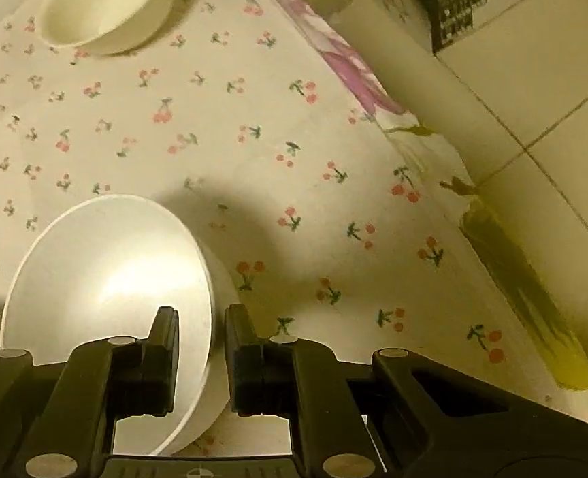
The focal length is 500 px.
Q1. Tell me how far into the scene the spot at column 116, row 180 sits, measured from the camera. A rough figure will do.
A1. 29 centimetres.

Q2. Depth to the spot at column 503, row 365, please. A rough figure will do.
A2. 20 centimetres.

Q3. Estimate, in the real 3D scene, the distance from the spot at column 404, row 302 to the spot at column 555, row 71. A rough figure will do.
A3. 52 centimetres.

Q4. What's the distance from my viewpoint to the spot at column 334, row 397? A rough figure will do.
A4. 8 centimetres.

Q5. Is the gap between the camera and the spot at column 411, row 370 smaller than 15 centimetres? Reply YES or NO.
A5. YES.

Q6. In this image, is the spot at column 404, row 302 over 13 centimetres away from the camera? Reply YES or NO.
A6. YES.

